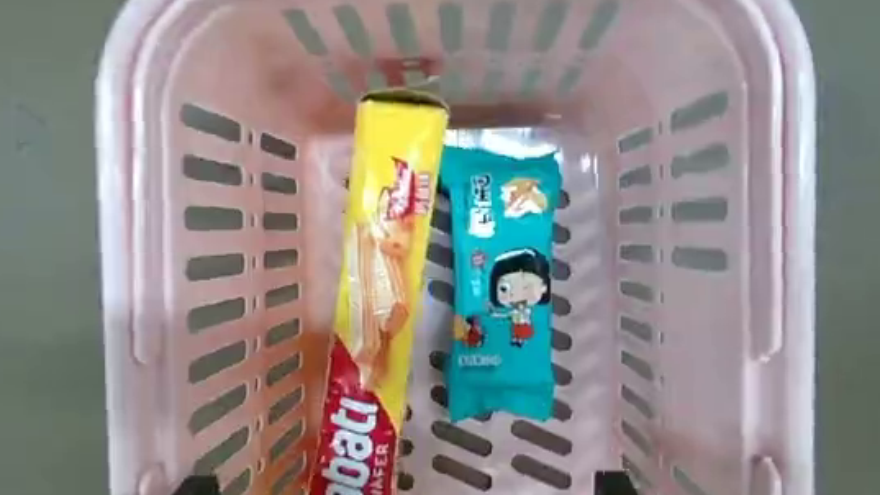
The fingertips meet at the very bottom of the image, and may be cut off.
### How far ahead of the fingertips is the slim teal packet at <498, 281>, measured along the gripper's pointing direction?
5.5 in forward.

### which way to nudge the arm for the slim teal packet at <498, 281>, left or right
Right, as far as I can tell.

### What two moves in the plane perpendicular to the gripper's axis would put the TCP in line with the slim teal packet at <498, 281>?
The gripper should go 1.2 in right and 1.1 in up.

